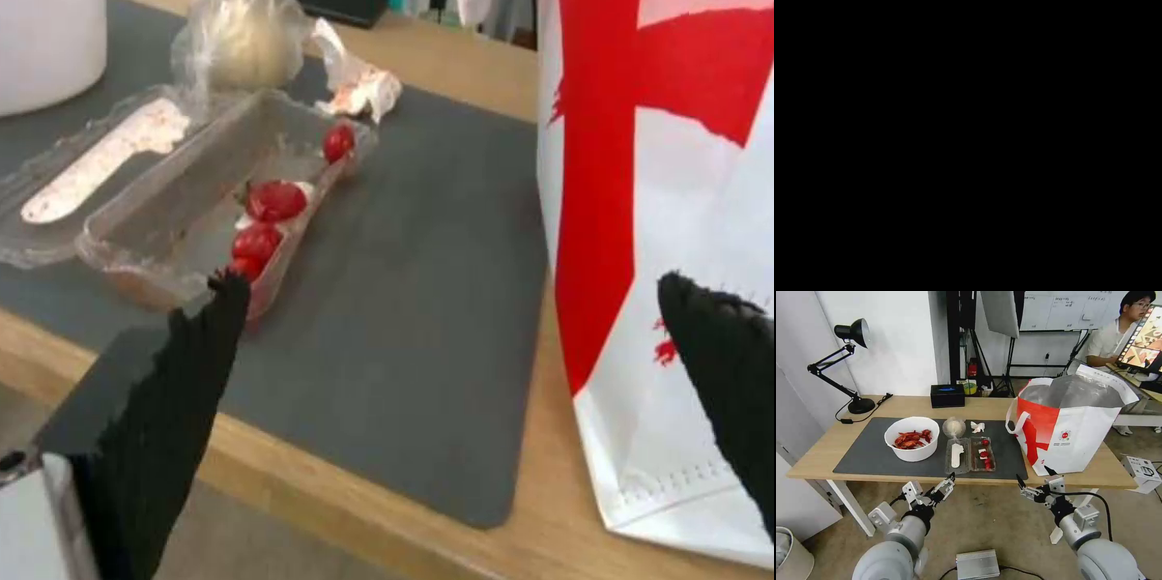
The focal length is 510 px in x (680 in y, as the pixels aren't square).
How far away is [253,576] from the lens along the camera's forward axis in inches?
37.55

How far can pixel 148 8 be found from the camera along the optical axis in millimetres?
615

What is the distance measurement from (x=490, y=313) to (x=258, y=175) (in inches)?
7.40

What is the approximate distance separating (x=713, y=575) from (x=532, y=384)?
108 millimetres

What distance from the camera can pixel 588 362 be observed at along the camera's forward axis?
0.754ft

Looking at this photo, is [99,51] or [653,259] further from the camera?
[99,51]

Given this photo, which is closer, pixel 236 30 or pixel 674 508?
pixel 674 508

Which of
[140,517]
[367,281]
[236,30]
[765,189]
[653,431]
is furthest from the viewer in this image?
[236,30]

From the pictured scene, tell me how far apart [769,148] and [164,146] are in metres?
0.356

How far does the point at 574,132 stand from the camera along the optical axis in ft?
0.722

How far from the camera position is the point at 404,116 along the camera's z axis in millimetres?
495

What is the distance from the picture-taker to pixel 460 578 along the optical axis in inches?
8.49

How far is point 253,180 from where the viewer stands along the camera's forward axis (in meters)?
0.374

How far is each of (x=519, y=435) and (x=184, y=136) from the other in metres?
0.282

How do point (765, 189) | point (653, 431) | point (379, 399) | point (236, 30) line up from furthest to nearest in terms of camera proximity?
point (236, 30) → point (379, 399) → point (653, 431) → point (765, 189)

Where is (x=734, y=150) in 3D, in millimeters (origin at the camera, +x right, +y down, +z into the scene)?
(115, -35, 159)

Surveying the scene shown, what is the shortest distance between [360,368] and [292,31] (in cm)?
31.9

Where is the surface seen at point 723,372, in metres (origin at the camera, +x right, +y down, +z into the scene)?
(0.069, 0.013, 0.099)

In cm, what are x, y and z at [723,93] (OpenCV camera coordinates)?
(11.1, -4.9, 15.9)

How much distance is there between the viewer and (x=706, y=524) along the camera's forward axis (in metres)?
0.207

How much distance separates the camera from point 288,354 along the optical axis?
0.274m

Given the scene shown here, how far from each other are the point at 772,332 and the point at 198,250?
0.963 ft
